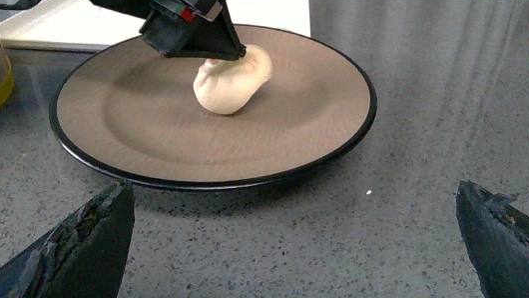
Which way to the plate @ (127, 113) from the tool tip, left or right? left
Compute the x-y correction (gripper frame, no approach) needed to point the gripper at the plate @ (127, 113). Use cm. left 10.1 cm, then down 8.0 cm
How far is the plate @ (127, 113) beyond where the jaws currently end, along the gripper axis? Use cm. about 16.8 cm
